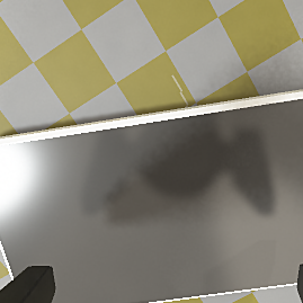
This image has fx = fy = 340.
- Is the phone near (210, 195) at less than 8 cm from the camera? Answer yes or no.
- No.
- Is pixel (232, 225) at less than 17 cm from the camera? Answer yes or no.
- Yes.
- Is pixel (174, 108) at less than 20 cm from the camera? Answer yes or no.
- Yes.
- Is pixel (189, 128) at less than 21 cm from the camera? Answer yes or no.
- Yes.
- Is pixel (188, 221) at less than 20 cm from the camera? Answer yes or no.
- Yes.
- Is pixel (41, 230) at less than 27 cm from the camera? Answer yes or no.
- Yes.
